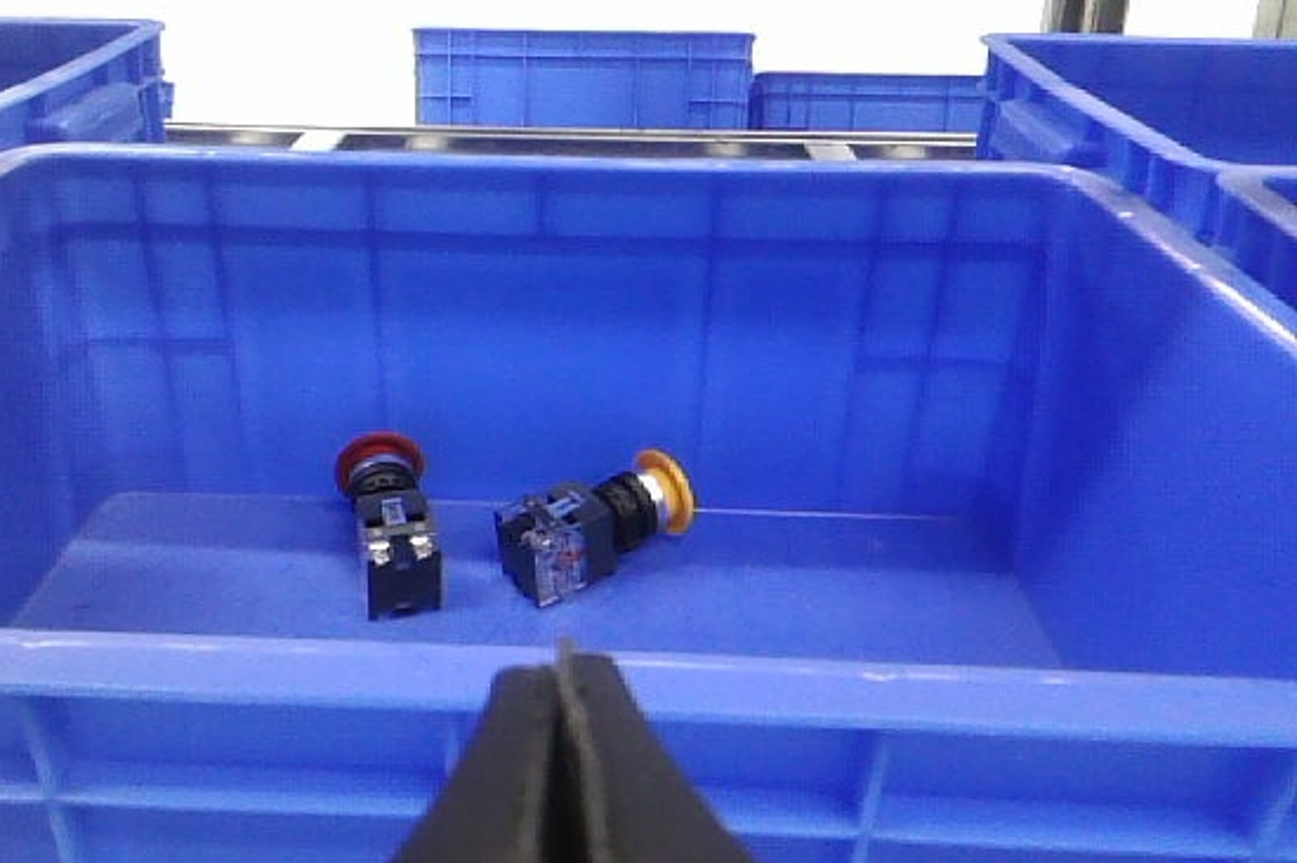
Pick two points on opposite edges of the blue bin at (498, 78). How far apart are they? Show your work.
True size ≈ 42.1 cm
Opposite edges: (417, 76), (750, 82)
Size in the image = √((750 - 417)² + (82 - 76)²) = 333 px
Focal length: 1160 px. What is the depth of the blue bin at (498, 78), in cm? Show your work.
Depth = focal length · true size / size in the image = 1160 · 42.1 / 333 = 146.7 cm
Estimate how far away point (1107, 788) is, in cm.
19.6
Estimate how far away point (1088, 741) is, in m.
0.19
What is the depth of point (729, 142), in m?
1.13
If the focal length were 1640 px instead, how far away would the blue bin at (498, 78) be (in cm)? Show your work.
Depth = focal length · true size / size in the image = 1640 · 42.1 / 333 = 207.3 cm
